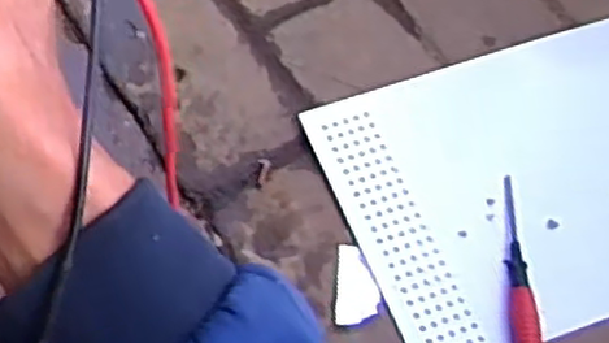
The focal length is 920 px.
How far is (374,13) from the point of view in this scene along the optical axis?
1017 mm

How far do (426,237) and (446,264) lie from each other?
0.101 ft

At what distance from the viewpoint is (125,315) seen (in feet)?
0.882

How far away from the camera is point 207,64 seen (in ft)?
3.089

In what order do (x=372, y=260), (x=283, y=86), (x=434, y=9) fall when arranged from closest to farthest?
(x=372, y=260)
(x=283, y=86)
(x=434, y=9)

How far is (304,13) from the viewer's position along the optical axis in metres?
1.035

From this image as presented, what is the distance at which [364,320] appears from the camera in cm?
84.2

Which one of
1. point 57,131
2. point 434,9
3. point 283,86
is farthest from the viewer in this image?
point 434,9

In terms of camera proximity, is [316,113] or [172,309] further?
[316,113]

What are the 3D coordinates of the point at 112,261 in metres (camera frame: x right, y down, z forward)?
(-0.057, 0.027, 0.268)

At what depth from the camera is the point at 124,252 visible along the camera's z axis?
269mm

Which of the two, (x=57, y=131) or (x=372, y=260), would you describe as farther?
(x=372, y=260)

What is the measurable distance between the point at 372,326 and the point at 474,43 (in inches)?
14.66

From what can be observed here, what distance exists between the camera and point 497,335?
2.840 ft

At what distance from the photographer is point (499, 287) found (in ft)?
2.904

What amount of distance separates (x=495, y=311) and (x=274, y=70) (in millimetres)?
316

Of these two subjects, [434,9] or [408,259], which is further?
[434,9]

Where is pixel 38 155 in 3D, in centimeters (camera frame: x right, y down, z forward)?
(-7.6, -0.5, 25.8)

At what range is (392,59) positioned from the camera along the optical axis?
102.2 cm

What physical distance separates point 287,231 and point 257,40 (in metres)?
0.229

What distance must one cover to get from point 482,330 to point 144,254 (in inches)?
25.16

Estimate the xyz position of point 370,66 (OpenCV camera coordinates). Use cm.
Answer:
(6.9, -11.1, 98.8)

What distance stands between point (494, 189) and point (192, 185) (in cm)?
29.3
